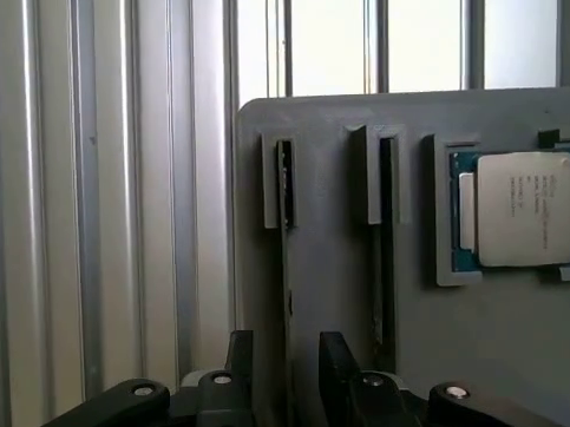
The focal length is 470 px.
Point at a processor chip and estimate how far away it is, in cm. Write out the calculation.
Pixel: (526, 190)
Edge pixels: (526, 152), (526, 265)
Span in the image = 265 − 152 = 113 px
Physical span ≈ 4.2 cm
Distance = focal length × physical span / span in the image = 470 × 4.2 / 113 = 17.5 cm
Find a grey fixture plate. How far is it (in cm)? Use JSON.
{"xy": [535, 336], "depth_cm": 18.6}
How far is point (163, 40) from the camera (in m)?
0.19
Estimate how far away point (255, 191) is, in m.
0.19
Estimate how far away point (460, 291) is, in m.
0.18
